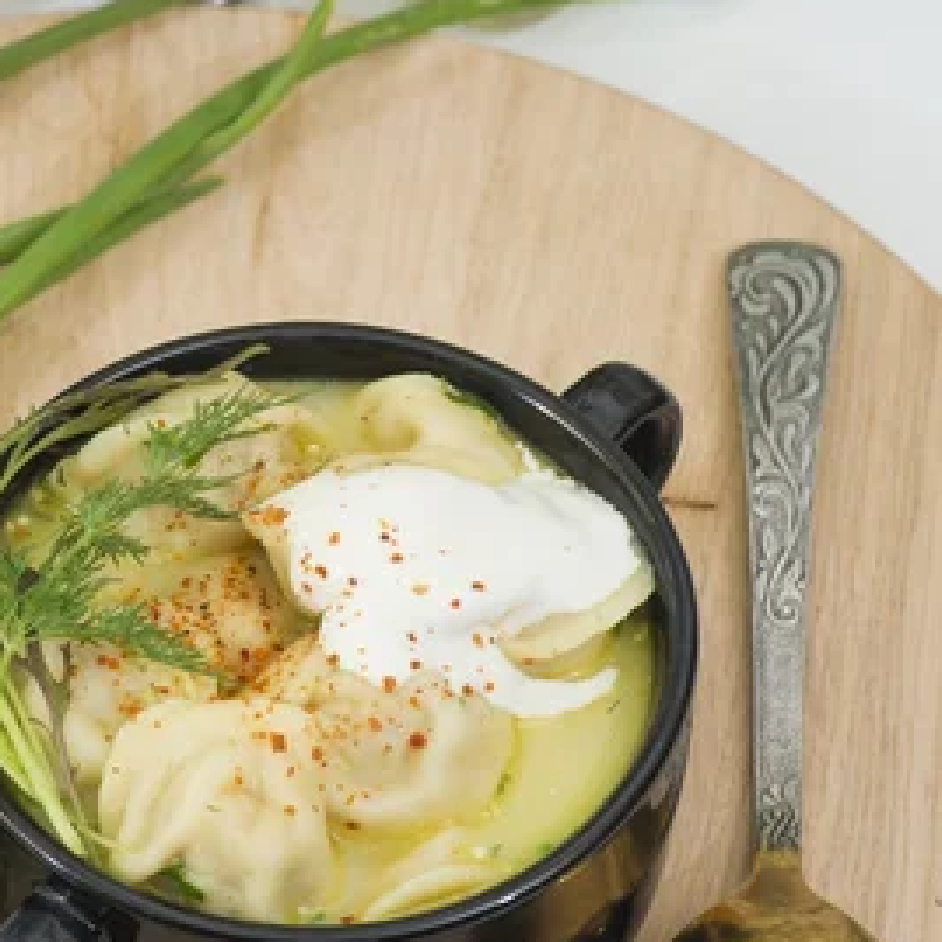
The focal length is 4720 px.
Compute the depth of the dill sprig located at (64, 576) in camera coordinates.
68.2 cm.
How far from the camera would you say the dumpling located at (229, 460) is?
71.6 cm.
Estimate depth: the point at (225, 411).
71.0 cm.
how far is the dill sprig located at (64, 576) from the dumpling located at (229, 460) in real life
4.5 cm.
